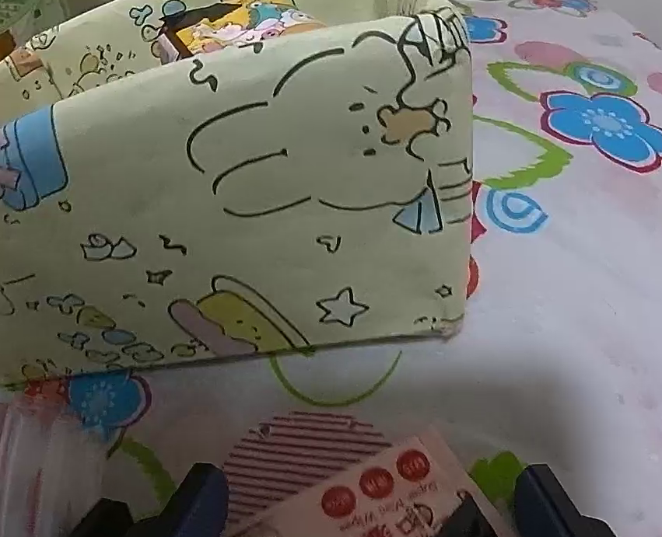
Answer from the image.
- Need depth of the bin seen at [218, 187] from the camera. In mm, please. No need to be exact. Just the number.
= 97
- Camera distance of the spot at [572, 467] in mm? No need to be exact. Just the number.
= 109
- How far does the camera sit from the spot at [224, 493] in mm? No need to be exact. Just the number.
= 105
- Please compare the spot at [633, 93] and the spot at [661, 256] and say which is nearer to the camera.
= spot at [661, 256]
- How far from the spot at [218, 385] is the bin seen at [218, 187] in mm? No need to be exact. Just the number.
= 76
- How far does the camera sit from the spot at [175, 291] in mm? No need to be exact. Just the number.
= 121
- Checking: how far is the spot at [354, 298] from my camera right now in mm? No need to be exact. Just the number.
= 125
